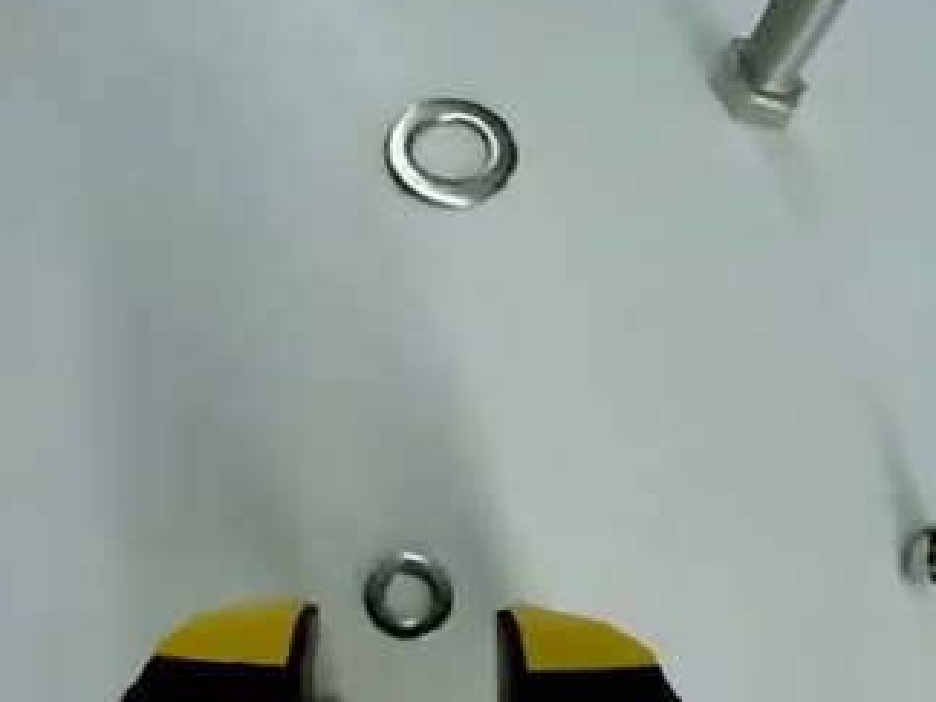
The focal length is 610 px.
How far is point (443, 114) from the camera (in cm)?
16.4
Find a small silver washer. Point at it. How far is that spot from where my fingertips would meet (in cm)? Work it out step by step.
Where the fingertips would meet: pixel (398, 626), depth ≈ 12.5 cm
Small silver washer: pixel (469, 189), depth ≈ 15.6 cm
Forward = object depth - fingertip depth = 15.6 - 12.5 = 3.1 cm
Right of the fingertips ≈ 1.9 cm
Down from the fingertips ≈ -10.3 cm
Distance = √(forward² + right² + down²) = √(3.1² + 1.9² + (-10.3)²) = 10.9 cm
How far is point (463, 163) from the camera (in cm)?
15.9
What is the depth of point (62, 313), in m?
0.152
